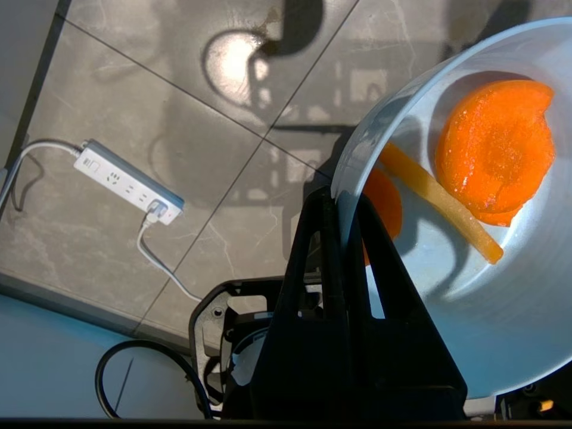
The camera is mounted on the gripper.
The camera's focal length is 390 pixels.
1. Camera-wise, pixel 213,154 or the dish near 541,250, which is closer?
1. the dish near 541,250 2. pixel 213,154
1
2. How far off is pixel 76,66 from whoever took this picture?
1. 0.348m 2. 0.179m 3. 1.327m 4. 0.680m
4
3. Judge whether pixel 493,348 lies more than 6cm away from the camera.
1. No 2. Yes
2
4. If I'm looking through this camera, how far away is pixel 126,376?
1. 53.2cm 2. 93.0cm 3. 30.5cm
2
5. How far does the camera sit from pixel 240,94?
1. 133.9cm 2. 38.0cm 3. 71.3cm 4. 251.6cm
3
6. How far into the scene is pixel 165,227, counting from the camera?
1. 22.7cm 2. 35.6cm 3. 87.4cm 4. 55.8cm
3
